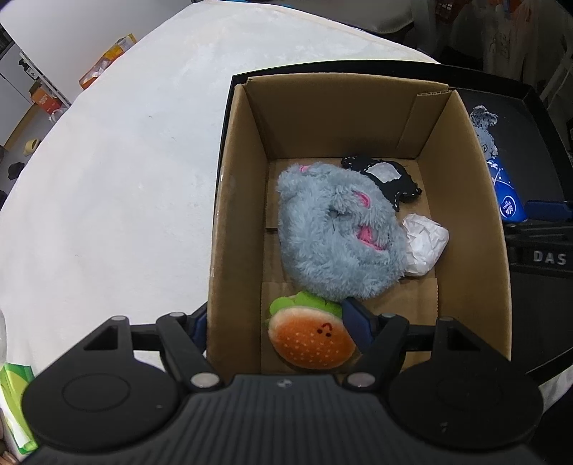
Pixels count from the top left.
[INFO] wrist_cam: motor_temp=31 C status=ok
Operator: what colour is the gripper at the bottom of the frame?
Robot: black
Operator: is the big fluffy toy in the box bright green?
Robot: no, it's grey with pink bits
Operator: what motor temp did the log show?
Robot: The log shows a motor temp of 31 C.
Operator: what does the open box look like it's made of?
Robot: It looks like brown cardboard.
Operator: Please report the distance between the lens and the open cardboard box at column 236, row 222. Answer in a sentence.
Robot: The open cardboard box at column 236, row 222 appears at a camera distance of 5.9 inches.
